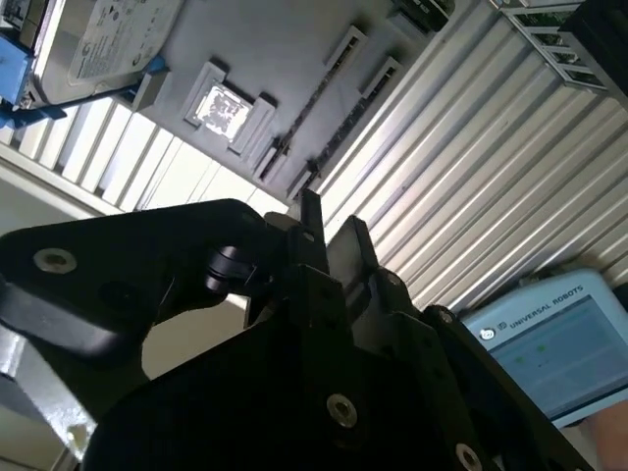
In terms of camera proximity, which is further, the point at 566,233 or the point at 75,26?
the point at 566,233

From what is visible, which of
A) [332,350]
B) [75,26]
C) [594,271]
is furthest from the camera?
[594,271]

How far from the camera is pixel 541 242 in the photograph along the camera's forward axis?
1.314 feet

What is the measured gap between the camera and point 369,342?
107 mm

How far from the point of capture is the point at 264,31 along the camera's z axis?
11.82 inches

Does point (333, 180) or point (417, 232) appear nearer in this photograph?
point (333, 180)

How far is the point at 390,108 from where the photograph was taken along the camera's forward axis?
335mm

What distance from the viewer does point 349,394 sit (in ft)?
0.219

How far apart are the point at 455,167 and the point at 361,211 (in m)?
0.097

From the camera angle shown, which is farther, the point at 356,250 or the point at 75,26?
the point at 75,26

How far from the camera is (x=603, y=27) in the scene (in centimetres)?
18.0

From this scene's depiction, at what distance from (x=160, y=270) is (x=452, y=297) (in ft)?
1.328

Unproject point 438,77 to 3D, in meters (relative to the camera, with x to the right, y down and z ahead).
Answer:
(0.104, -0.132, 0.322)

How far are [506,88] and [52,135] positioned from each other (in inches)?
15.90

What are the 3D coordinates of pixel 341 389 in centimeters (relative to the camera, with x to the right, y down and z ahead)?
(0.5, 2.7, 6.7)

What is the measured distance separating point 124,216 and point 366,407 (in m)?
0.067

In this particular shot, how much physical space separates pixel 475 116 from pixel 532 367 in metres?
0.298

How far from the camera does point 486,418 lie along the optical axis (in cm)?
9.2

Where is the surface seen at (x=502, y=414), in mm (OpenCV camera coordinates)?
(44, 42, 89)

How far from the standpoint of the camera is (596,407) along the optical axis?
464 mm

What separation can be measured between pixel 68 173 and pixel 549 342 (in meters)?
0.529

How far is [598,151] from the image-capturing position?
0.351 meters

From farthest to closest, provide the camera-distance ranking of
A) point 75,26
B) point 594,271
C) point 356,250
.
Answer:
1. point 594,271
2. point 75,26
3. point 356,250
